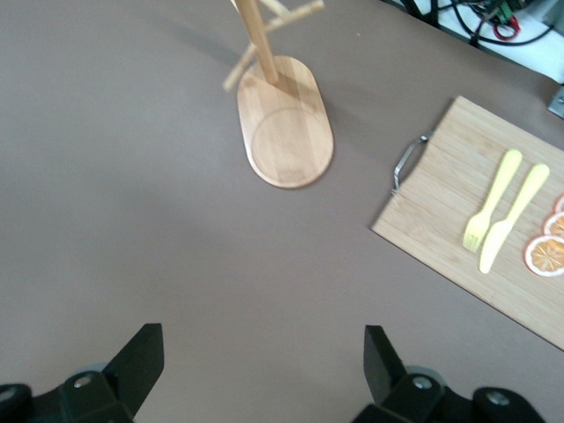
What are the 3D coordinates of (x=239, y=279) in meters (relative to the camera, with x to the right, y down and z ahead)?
(-0.072, 0.102, 0.541)

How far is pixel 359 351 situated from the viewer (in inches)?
20.05

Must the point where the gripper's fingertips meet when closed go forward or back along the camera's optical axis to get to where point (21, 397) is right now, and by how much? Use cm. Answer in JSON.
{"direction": "back", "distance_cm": 6.8}

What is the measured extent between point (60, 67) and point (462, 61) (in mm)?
689

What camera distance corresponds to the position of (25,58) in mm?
626

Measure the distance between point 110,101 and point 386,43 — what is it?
0.478 meters

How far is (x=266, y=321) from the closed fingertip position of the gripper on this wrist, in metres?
0.380

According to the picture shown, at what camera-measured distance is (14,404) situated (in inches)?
3.69

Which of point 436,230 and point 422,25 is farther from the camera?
point 422,25

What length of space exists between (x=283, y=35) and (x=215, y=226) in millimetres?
335

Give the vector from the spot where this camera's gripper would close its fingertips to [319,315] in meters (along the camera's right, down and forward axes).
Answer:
(0.063, 0.090, 0.357)

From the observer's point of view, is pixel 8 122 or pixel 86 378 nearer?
pixel 86 378

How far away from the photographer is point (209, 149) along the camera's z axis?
56.5 cm

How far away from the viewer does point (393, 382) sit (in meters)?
0.112

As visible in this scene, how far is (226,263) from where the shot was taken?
0.546 m

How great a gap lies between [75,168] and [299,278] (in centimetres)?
43.4

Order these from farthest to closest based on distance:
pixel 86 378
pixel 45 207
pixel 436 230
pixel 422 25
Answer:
1. pixel 45 207
2. pixel 422 25
3. pixel 436 230
4. pixel 86 378

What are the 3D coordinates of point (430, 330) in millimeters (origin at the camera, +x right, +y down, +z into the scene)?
(214, 169, 499)

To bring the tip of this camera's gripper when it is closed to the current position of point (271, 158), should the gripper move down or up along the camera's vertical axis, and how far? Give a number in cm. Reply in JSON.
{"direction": "up", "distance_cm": 15.2}

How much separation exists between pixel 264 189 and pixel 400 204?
0.686 feet

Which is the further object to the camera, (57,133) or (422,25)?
(57,133)

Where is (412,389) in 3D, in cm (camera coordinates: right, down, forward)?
(3.8, 5.2, 10.1)

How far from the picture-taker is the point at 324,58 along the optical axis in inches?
21.77

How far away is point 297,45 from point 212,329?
48.1 cm

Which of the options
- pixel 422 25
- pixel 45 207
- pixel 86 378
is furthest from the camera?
pixel 45 207

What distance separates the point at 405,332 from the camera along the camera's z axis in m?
0.503

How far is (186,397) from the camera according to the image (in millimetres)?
535
